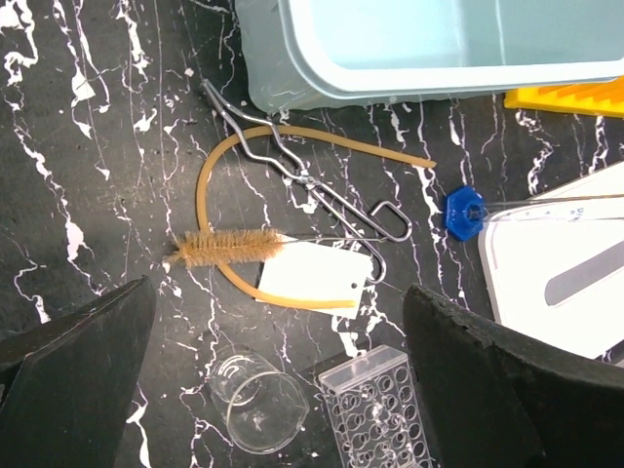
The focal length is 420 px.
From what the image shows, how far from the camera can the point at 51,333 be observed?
0.09 meters

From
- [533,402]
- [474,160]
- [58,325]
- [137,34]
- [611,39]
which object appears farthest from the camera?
[474,160]

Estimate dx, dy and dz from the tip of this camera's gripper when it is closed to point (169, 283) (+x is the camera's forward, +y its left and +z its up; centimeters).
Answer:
(17.2, 9.8, -1.9)

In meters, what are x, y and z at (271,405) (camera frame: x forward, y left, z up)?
(0.356, 0.035, -0.146)

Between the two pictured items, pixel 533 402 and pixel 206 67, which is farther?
pixel 206 67

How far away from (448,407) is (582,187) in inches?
20.16

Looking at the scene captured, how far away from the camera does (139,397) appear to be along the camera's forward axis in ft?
1.03

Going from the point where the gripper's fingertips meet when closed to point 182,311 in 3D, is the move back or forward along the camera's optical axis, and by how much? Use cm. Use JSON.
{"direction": "forward", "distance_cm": 17.7}

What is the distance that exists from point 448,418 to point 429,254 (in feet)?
1.10

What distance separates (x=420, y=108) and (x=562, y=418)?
39.7 centimetres

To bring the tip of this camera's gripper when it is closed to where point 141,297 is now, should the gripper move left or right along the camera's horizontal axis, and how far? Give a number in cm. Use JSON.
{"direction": "left", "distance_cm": 4.2}

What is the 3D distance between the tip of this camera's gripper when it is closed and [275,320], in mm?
220

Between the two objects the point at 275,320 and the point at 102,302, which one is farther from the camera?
the point at 275,320

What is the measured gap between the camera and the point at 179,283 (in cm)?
32.5

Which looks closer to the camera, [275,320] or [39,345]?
[39,345]

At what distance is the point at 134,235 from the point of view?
0.31m

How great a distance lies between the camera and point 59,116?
28.5 centimetres

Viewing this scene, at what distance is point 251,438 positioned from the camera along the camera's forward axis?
1.122 feet

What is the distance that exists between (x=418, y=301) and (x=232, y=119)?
9.65 inches

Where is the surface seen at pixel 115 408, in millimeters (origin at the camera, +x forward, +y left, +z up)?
(111, 54, -48)

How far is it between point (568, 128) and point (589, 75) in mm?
246

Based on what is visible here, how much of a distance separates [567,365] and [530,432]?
1.4 cm

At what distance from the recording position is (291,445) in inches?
14.56

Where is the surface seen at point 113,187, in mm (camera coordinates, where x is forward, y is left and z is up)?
(302, 147, 34)

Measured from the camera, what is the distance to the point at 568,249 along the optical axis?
0.51m

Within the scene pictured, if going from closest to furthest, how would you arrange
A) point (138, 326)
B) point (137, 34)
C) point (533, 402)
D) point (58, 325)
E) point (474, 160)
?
point (533, 402)
point (58, 325)
point (138, 326)
point (137, 34)
point (474, 160)

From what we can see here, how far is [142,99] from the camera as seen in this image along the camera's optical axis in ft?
1.02
